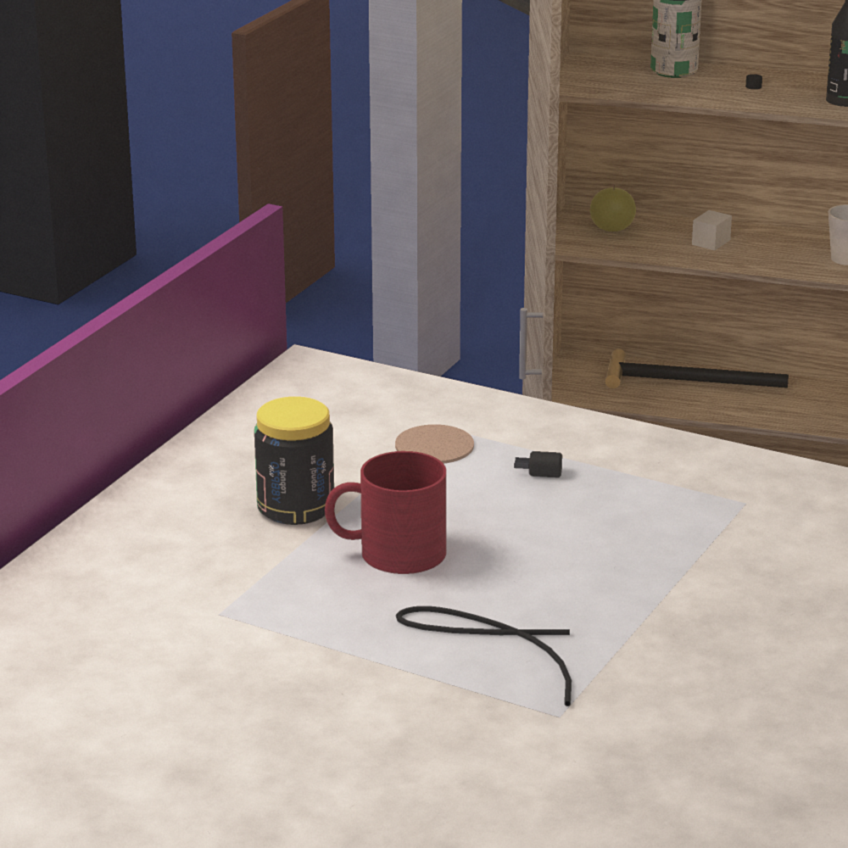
Q1. Tell me how far into the scene the coaster located at (x=437, y=442) sits, measured from the camera. [m]
A1. Depth: 2.65 m.

Q2. Q: distance between the coaster located at (x=437, y=442) and the jar located at (x=293, y=460)? [m]
A2. It comes to 0.25 m.

Q3. What's farther from the viewpoint: the spot at (x=458, y=368) or the spot at (x=152, y=454)?
A3. Probably the spot at (x=458, y=368).

Q4. Work out how far the jar located at (x=293, y=460) is from the camera's viewpoint. [m]
A4. Its depth is about 2.45 m.

Q5. Give me the range from the camera to the charger located at (x=541, y=464). [m]
A5. Its depth is about 2.57 m.

